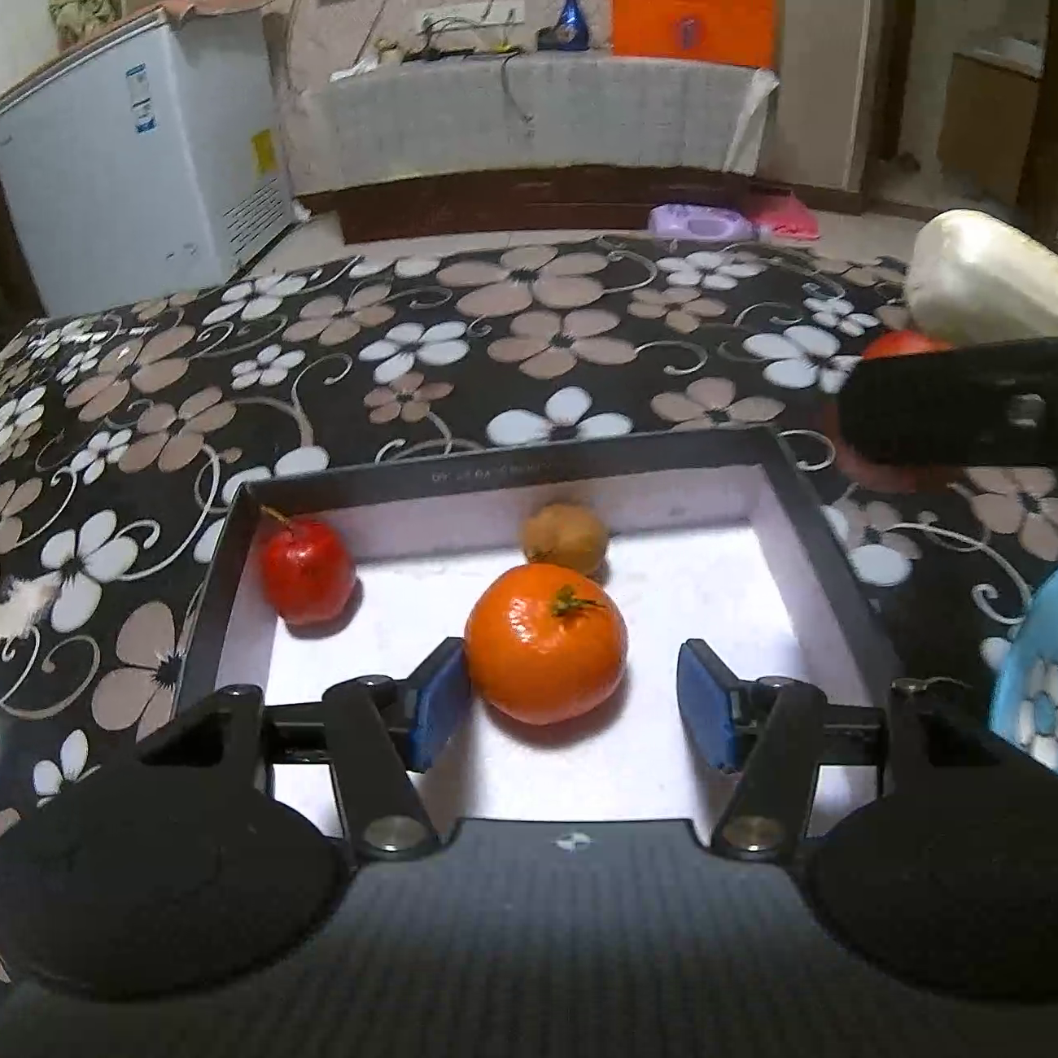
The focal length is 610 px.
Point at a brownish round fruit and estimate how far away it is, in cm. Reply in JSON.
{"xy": [566, 535], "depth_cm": 18.3}
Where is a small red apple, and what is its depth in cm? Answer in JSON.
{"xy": [308, 570], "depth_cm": 17.1}
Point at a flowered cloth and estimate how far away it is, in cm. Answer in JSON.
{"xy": [496, 325], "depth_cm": 31.8}
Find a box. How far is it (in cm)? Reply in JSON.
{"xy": [812, 521], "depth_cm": 16.6}
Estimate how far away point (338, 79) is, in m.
1.22
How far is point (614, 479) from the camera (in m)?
0.19
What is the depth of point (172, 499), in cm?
23.0
